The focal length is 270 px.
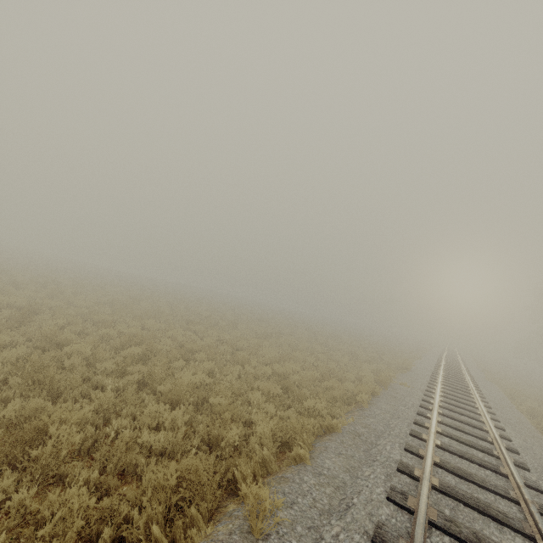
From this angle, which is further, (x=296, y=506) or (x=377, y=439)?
(x=377, y=439)

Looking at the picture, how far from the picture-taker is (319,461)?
512cm

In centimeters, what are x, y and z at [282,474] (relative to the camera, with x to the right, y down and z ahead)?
(18, 353, 471)

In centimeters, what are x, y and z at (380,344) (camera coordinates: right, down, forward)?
(1239, 834, 3084)

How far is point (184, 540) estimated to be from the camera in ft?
10.1

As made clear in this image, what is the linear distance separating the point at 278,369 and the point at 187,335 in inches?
201

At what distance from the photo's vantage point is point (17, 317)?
31.5 ft

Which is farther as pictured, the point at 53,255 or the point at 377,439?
the point at 53,255

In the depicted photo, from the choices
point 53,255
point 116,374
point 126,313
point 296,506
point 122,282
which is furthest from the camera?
point 53,255

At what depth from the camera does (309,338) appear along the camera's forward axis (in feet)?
70.6

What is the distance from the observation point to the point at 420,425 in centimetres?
772

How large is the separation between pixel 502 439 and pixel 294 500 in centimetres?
821

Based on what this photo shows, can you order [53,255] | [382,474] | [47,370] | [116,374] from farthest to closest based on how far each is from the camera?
[53,255], [116,374], [47,370], [382,474]

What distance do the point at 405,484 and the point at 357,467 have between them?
83cm

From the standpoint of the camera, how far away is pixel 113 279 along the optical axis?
104ft

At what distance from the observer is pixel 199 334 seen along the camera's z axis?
14422 mm

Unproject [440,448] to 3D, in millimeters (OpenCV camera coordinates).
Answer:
(4077, 4261, 6539)

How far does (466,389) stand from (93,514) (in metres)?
17.7

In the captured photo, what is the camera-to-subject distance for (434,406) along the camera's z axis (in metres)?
9.20

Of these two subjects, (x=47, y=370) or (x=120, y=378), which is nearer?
(x=47, y=370)

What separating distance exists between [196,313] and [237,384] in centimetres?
1403
